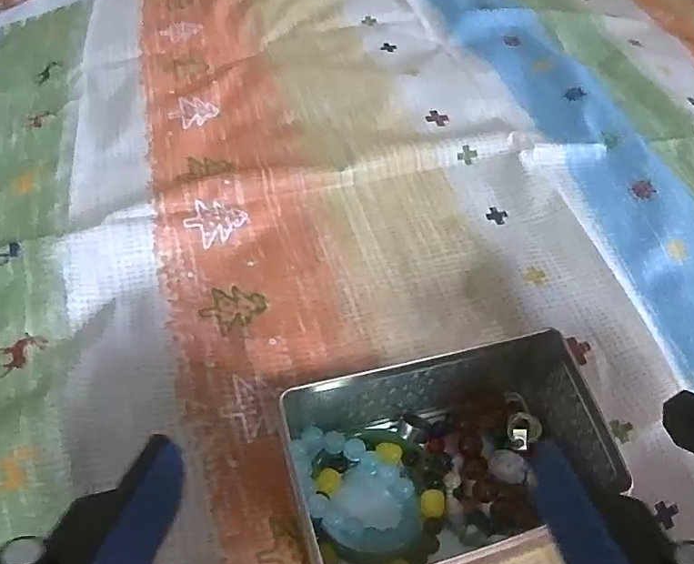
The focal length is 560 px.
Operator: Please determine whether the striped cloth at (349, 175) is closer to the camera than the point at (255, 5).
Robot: yep
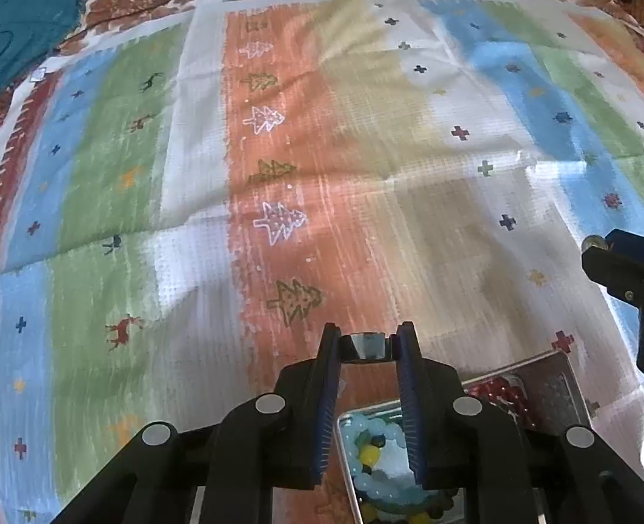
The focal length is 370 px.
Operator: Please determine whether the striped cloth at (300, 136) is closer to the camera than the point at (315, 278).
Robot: nope
